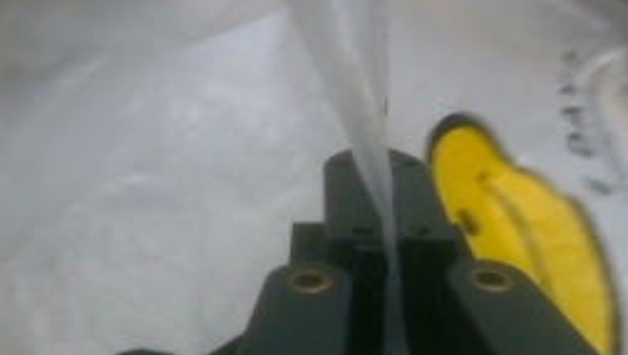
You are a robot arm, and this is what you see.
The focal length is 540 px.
The extra depth of the point at 6,48 over the point at 43,234 is 0.05 m.
The extra depth of the point at 58,90 over the point at 363,304 is 0.20 m.
The extra depth of the point at 130,103 over the point at 316,301 is 0.22 m.
